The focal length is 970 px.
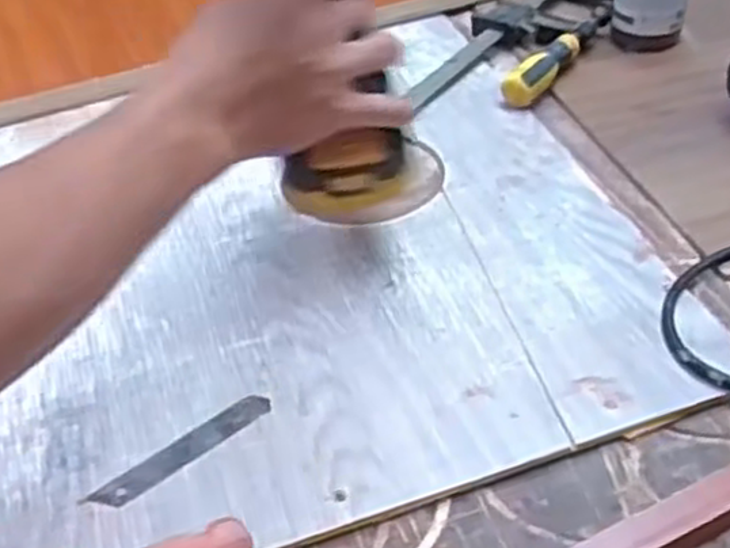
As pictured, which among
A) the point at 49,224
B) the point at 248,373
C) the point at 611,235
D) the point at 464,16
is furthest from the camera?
the point at 464,16

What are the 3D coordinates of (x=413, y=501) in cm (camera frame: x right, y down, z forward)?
(2.4, 11.4, 48.6)

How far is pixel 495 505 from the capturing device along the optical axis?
1.597ft

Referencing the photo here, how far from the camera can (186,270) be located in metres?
0.640

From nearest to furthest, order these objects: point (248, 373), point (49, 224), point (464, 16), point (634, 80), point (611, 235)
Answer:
point (49, 224), point (248, 373), point (611, 235), point (634, 80), point (464, 16)

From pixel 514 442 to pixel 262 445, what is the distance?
0.133m

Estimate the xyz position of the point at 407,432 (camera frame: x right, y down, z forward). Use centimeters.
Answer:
(2.3, 8.4, 51.9)

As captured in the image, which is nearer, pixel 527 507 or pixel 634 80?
pixel 527 507

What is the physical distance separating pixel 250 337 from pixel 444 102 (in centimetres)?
28.4

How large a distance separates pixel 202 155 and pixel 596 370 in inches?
9.61

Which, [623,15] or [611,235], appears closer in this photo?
[611,235]

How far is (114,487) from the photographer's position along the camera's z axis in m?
0.514

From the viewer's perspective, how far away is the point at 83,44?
0.847 meters

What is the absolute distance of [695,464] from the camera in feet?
1.611

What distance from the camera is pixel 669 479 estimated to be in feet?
1.597

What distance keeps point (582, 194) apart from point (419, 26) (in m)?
0.293

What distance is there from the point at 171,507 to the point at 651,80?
19.91 inches

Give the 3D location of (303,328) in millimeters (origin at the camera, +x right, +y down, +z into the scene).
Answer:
(-36, 33, 590)

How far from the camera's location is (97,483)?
0.517 metres

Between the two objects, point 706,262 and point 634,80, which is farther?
point 634,80

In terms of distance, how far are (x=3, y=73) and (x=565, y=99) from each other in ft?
1.477

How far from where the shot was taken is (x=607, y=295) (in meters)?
0.588

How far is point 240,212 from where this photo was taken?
2.241 feet
